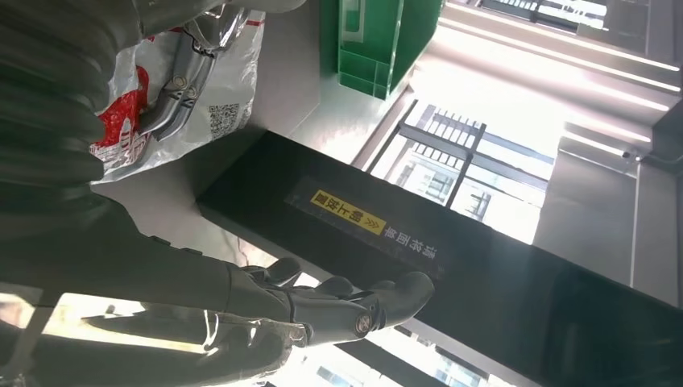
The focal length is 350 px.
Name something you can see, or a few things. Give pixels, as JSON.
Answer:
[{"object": "package", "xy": [225, 89]}, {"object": "black post", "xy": [483, 267]}, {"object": "crate", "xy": [378, 41]}]

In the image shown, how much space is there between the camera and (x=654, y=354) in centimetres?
28.0

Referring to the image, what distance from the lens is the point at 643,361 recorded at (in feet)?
0.909
